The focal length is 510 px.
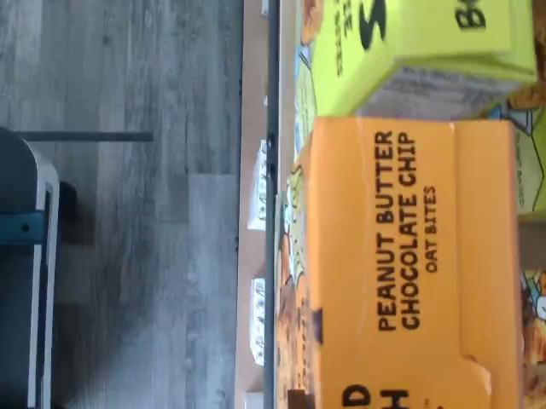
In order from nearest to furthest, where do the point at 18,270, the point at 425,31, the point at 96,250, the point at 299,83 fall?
the point at 425,31 < the point at 299,83 < the point at 18,270 < the point at 96,250

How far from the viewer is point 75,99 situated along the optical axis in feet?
3.340

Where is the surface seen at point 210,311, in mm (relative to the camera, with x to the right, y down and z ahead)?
(-134, 187, 986)

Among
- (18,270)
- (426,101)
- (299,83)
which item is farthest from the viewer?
(18,270)

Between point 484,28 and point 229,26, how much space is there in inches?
39.07

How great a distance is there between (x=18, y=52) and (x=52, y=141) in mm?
195

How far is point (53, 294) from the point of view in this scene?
0.731m

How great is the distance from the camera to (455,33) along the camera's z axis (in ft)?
0.501

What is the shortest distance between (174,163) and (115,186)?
0.121 m

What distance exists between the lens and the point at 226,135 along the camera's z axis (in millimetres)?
1040

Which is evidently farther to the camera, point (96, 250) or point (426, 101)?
point (96, 250)

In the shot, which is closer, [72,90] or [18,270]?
[18,270]

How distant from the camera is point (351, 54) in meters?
0.195

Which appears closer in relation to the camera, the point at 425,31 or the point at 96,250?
the point at 425,31

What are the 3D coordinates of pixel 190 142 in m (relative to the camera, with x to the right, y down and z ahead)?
(-0.179, -0.143, 1.029)

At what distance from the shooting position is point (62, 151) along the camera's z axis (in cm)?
100.1

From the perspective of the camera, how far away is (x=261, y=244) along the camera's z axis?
3.089ft

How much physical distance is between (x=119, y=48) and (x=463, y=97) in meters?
0.990

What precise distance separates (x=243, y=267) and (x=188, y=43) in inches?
18.91

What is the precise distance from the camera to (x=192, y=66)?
1052mm

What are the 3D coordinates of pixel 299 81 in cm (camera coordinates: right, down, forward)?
(1.0, -7.3, 28.5)

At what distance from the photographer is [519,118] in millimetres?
279

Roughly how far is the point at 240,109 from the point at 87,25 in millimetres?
348
